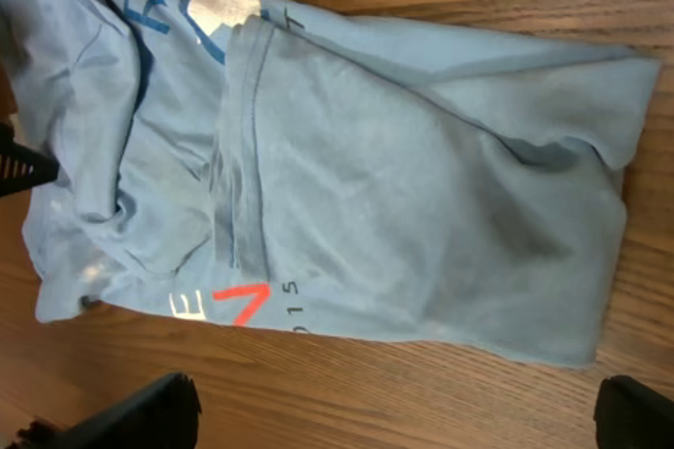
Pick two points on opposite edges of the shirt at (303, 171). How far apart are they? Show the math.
Physical size: about 20.1 cm
Endpoints: (290, 331), (317, 9)
Apparent size = sqrt((317 - 290)^2 + (331 - 9)^2) = 323 px
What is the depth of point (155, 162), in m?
0.305
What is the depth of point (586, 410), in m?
0.261
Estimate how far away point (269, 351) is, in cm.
34.7
